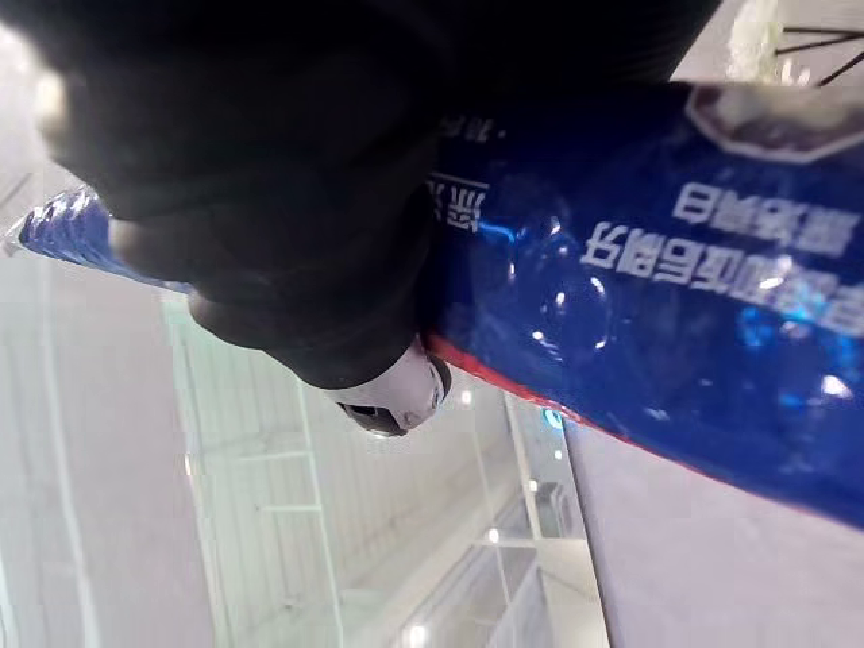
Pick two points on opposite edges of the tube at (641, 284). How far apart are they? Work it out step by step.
Physical size ≈ 5.6 cm
Edge pixels: (641, 87), (641, 446)
Size in the image = 446 - 87 = 359 px
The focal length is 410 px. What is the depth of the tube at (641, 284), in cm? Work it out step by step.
Depth = focal length × physical size / size in the image = 410 × 5.6 / 359 = 6.4 cm
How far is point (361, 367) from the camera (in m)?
0.07
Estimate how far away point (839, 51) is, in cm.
24.1
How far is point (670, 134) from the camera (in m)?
0.06
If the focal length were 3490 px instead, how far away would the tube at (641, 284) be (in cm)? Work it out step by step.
Depth = focal length × physical size / size in the image = 3490 × 5.6 / 359 = 54.4 cm
